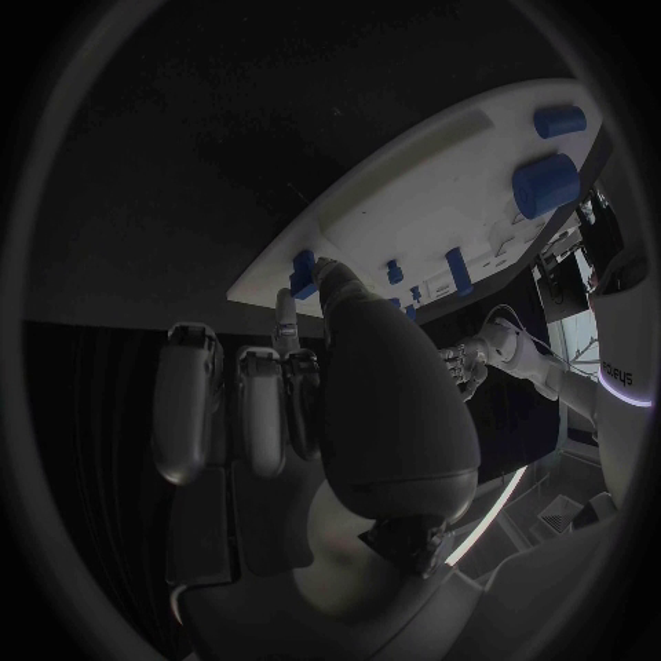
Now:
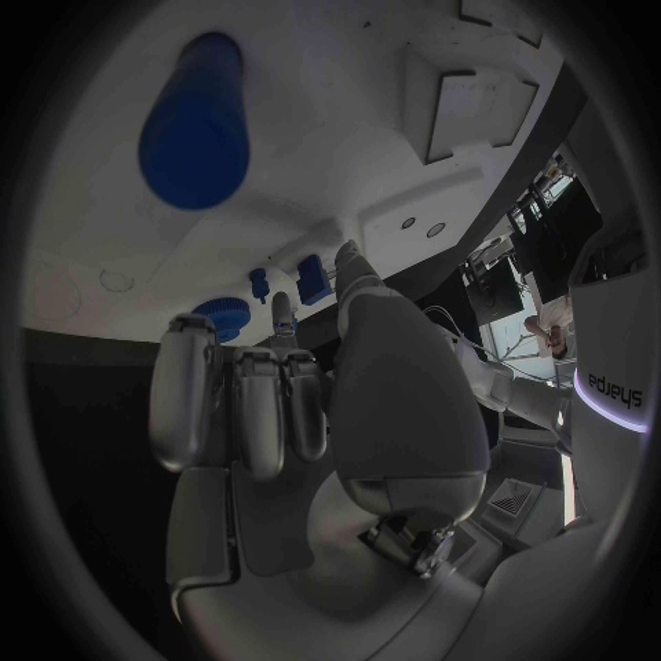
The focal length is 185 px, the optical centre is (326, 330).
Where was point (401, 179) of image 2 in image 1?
[484, 251]
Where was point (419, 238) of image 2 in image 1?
[491, 268]
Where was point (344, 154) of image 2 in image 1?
[466, 252]
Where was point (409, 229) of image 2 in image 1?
[486, 266]
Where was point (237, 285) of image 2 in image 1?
[403, 294]
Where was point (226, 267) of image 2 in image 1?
[407, 287]
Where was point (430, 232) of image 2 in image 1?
[497, 264]
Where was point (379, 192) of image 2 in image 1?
[474, 257]
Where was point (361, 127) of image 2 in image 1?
[474, 245]
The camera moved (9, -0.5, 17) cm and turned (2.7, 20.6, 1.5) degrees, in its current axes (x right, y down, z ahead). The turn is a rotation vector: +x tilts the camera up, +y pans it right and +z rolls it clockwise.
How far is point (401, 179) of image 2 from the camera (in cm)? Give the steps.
Match in image 1: (484, 251)
Lens distortion: too large to triangulate
Depth ≈ 9.9 cm
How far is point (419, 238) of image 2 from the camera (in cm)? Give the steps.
Match in image 1: (491, 268)
Lens distortion: too large to triangulate
Depth ≈ 17.2 cm
